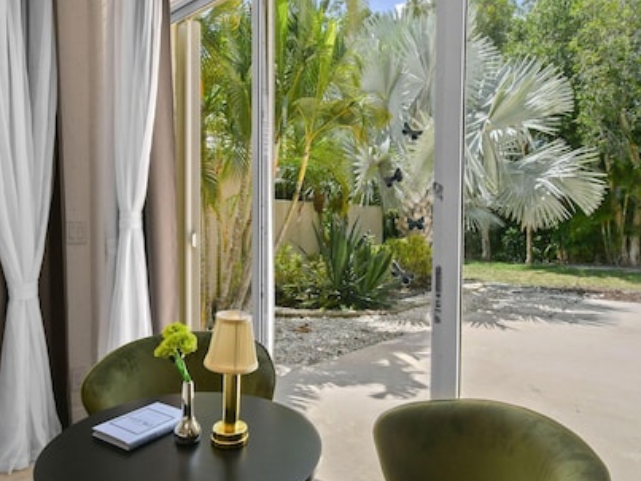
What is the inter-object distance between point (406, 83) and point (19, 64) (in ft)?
6.12

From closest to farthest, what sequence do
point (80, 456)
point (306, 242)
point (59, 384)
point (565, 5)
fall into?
point (80, 456) → point (565, 5) → point (306, 242) → point (59, 384)

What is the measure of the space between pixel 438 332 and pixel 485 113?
74 cm

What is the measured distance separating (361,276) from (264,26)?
124cm

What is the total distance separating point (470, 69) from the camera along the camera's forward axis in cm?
177

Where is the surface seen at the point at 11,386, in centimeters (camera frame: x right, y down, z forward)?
(-150, 71, 248)

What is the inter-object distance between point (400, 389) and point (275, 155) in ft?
3.83

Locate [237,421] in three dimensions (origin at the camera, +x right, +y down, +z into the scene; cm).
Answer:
(-23, 51, 146)

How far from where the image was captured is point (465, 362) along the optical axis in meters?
1.81

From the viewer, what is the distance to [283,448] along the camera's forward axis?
141 cm

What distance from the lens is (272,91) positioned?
2.45 metres

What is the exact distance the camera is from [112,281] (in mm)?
2747

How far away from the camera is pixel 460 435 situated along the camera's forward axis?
141 cm

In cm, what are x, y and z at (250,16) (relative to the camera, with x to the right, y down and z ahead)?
(-34, -106, 253)

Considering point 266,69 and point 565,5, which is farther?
point 266,69

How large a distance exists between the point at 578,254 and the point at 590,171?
24cm

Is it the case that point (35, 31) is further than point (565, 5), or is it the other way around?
point (35, 31)

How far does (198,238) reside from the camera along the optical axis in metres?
2.93

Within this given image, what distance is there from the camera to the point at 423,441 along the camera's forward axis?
4.72 ft

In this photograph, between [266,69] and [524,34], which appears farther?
[266,69]

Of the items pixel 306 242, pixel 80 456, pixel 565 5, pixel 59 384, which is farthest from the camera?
pixel 59 384

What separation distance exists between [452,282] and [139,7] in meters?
2.07

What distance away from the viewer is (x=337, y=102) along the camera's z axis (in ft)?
7.14
